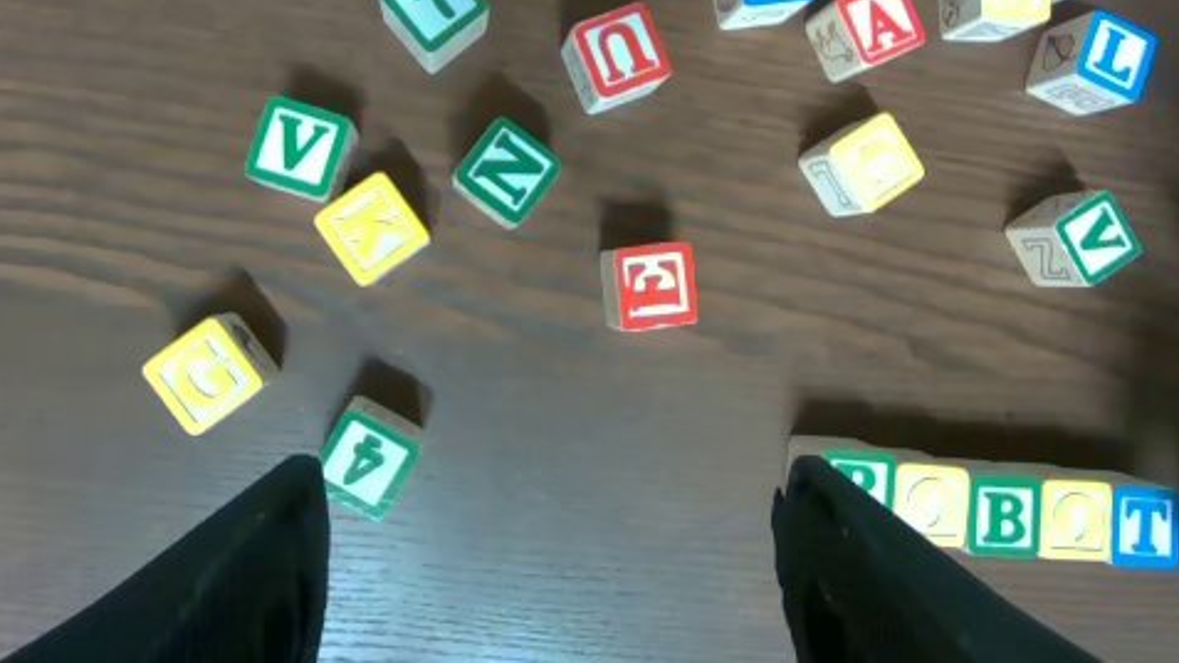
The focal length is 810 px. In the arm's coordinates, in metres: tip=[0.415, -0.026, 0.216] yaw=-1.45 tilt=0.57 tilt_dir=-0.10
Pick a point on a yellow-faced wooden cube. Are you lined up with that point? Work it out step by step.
Yellow-faced wooden cube: at (213, 367)
Going straight down, the gripper lands at: (464, 361)
Gap right in the image ≈ -0.087 m
Gap up in the image ≈ -0.001 m
Image right, in the arm's axes = (cos(yaw), sin(yaw)) = (cos(-1.45), sin(-1.45)) = (0.121, -0.993)
Image up, in the arm's axes = (-sin(yaw), cos(yaw)) = (0.993, 0.121)
Move = gap right · image right + gap up · image up = -0.087 · (0.121, -0.993) + (-0.001) · (0.993, 0.121) = (-0.012, 0.086) m
New position = tip + move = (0.415, -0.026) + (-0.012, 0.086) = (0.403, 0.060) m
Length of the move = √((-0.012)² + 0.086²) = 0.087 m
Lined up (within 0.02 m)? 0.087 ≥ 0.02, so no
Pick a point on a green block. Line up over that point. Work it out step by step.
Green block: at (505, 176)
Going straight down, the gripper lands at: (464, 361)
Gap right in the image ≈ 0.012 m
Gap up in the image ≈ 0.068 m
Image right, in the arm's axes = (cos(yaw), sin(yaw)) = (cos(-1.45), sin(-1.45)) = (0.121, -0.993)
Image up, in the arm's axes = (-sin(yaw), cos(yaw)) = (0.993, 0.121)
Move = gap right · image right + gap up · image up = 0.012 · (0.121, -0.993) + 0.068 · (0.993, 0.121) = (0.069, -0.004) m
New position = tip + move = (0.415, -0.026) + (0.069, -0.004) = (0.484, -0.030) m
Length of the move = √(0.069² + (-0.004)²) = 0.069 m
Lined up before the move (within 0.02 m)? 0.069 ≥ 0.02, so no
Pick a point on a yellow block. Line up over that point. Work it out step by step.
Yellow block: at (374, 231)
Going straight down, the gripper lands at: (464, 361)
Gap right in the image ≈ -0.034 m
Gap up in the image ≈ 0.047 m
Image right, in the arm's axes = (cos(yaw), sin(yaw)) = (cos(-1.45), sin(-1.45)) = (0.121, -0.993)
Image up, in the arm's axes = (-sin(yaw), cos(yaw)) = (0.993, 0.121)
Move = gap right · image right + gap up · image up = -0.034 · (0.121, -0.993) + 0.047 · (0.993, 0.121) = (0.043, 0.039) m
New position = tip + move = (0.415, -0.026) + (0.043, 0.039) = (0.458, 0.013) m
Length of the move = √(0.043² + 0.039²) = 0.058 m
Lined up before the move (within 0.02 m)? 0.058 ≥ 0.02, so no
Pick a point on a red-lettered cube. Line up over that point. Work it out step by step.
Red-lettered cube: at (616, 55)
Going straight down, the gripper lands at: (464, 361)
Gap right in the image ≈ 0.052 m
Gap up in the image ≈ 0.116 m
Image right, in the arm's axes = (cos(yaw), sin(yaw)) = (cos(-1.45), sin(-1.45)) = (0.121, -0.993)
Image up, in the arm's axes = (-sin(yaw), cos(yaw)) = (0.993, 0.121)
Move = gap right · image right + gap up · image up = 0.052 · (0.121, -0.993) + 0.116 · (0.993, 0.121) = (0.121, -0.038) m
New position = tip + move = (0.415, -0.026) + (0.121, -0.038) = (0.536, -0.064) m
Length of the move = √(0.121² + (-0.038)²) = 0.127 m
Lined up before the move (within 0.02 m)? 0.127 ≥ 0.02, so no
